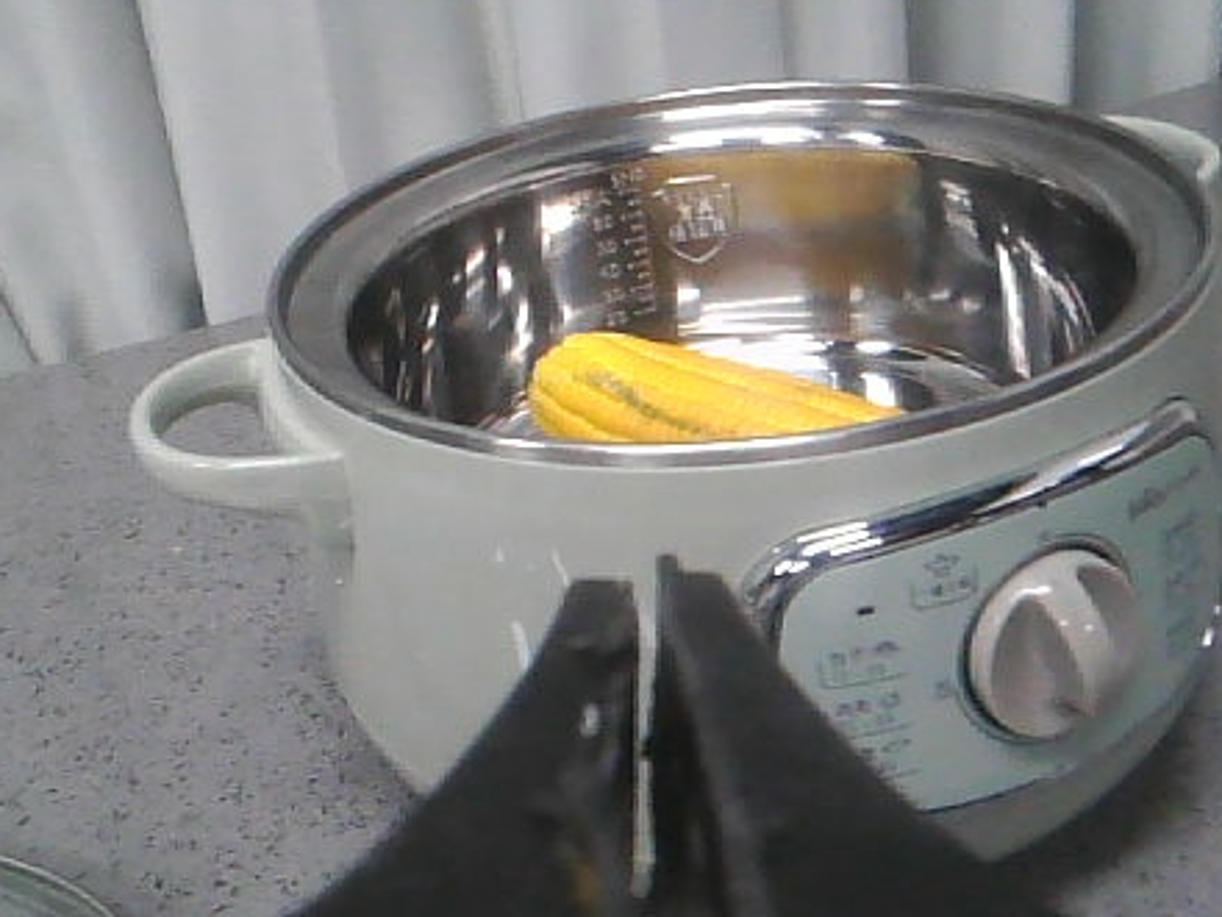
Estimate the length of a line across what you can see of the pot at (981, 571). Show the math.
Actual size ≈ 25.2 cm
Edge pixels: (158, 375), (1220, 501)
Size in the image = √((1220 - 158)² + (501 - 375)²) = 1069 px
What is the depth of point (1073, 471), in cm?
27.2
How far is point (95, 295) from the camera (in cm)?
67.5
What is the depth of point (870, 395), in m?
0.45
